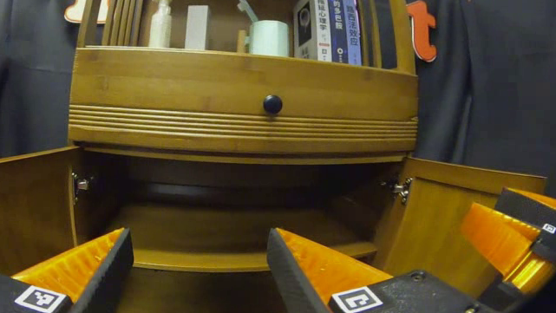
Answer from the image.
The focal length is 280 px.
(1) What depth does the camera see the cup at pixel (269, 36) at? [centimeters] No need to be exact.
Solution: 23 centimeters.
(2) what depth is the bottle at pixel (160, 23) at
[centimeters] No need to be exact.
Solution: 25 centimeters.
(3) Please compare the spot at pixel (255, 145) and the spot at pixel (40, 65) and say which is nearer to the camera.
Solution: The spot at pixel (255, 145).
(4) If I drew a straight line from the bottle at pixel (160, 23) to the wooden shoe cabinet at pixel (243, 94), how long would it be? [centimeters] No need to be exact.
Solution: 18 centimeters.
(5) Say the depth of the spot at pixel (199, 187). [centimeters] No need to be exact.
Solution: 37 centimeters.
